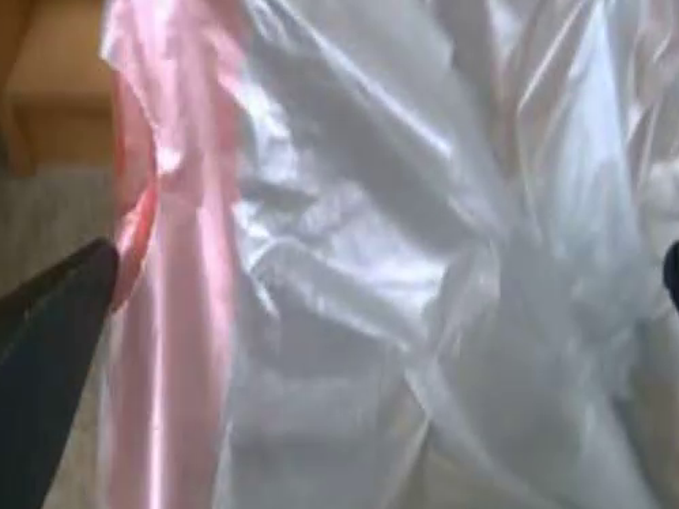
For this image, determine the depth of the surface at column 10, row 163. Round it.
Its depth is about 21 inches.
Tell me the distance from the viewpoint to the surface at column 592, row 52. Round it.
Roughly 6 inches from the viewpoint.
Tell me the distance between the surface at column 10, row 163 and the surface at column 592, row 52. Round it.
Straight line: 19 inches.
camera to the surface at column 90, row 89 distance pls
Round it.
The camera is 19 inches from the surface at column 90, row 89.
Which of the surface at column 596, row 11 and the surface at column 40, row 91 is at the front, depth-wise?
Pretty sure it's the surface at column 596, row 11.
